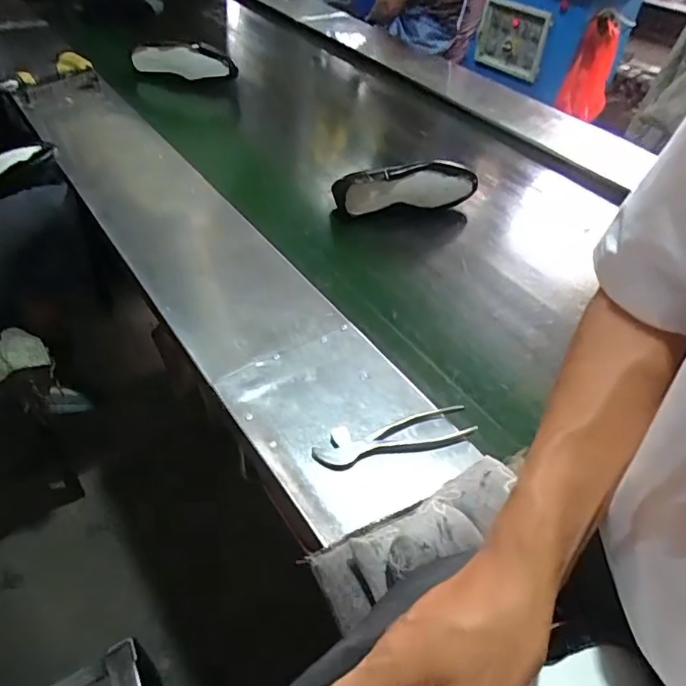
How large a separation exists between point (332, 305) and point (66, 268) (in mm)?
708

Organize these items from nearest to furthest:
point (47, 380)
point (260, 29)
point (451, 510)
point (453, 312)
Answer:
point (451, 510)
point (453, 312)
point (47, 380)
point (260, 29)

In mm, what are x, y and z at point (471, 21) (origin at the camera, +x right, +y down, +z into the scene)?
(485, -1211, 2029)

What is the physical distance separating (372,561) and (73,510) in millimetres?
1061

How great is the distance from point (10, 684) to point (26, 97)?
4.241 ft

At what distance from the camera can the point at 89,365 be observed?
137.9 centimetres

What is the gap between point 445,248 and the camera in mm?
1022

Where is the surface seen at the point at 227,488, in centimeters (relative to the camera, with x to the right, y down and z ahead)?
(-30.8, 38.7, 143.0)

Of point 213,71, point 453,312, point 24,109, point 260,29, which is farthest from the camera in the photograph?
point 260,29

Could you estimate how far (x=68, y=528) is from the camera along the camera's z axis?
4.174 feet

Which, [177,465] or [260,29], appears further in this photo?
[260,29]

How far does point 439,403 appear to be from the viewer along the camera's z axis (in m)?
0.713

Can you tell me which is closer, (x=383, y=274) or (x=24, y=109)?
(x=383, y=274)

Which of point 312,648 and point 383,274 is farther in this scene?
point 312,648

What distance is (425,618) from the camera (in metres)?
0.280

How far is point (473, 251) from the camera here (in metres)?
1.018

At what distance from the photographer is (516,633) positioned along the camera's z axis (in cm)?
26.1

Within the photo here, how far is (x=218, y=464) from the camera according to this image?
4.727 ft

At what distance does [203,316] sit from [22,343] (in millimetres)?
460

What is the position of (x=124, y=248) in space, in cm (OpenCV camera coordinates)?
(-34.8, -15.0, 86.0)

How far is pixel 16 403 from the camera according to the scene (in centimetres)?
103.8

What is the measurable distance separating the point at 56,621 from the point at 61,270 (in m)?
0.786

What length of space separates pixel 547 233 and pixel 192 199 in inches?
28.30
